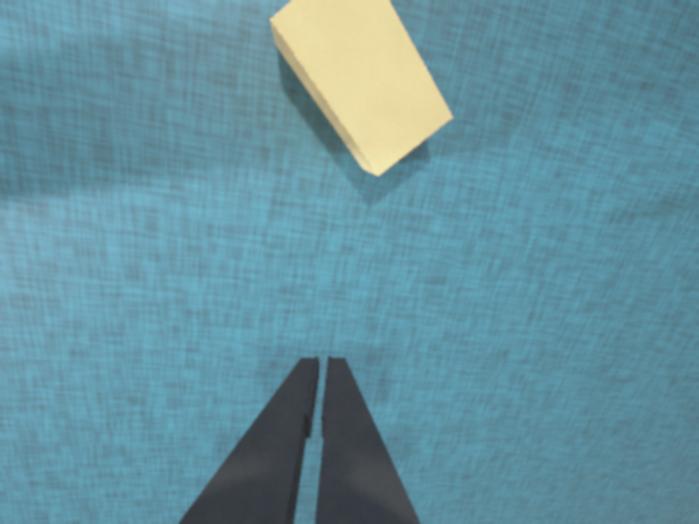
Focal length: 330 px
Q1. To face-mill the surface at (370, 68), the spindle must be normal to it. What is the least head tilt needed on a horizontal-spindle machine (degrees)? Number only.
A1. 90

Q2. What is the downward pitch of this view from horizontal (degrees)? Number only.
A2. 68

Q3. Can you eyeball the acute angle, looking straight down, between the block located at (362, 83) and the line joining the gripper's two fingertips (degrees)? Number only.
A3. 53

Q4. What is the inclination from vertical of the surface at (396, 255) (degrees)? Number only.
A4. 90

